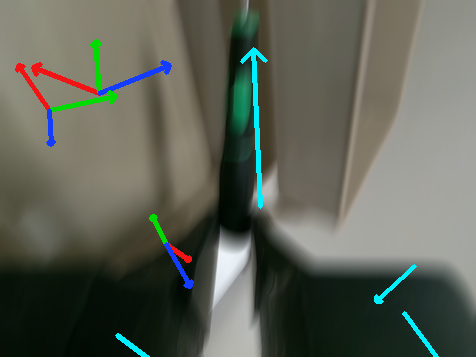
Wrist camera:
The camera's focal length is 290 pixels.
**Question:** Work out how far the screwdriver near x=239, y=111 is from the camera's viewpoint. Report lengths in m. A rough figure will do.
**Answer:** 0.12m.

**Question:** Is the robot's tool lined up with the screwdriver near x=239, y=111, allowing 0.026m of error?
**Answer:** No.

